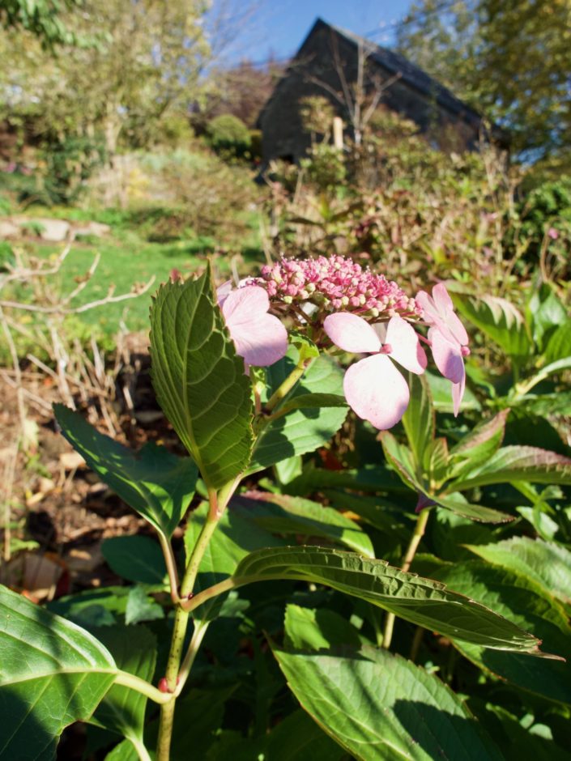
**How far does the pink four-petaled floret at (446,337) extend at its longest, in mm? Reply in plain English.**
Judging from the image, the pink four-petaled floret at (446,337) is about 43 mm long.

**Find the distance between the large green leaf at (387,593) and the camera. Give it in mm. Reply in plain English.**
From the viewpoint of this photo, the large green leaf at (387,593) is 231 mm away.

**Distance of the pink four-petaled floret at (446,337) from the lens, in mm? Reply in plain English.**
Looking through the camera, the pink four-petaled floret at (446,337) is about 241 mm away.

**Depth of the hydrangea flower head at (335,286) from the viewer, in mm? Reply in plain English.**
The distance from the camera to the hydrangea flower head at (335,286) is 240 mm.

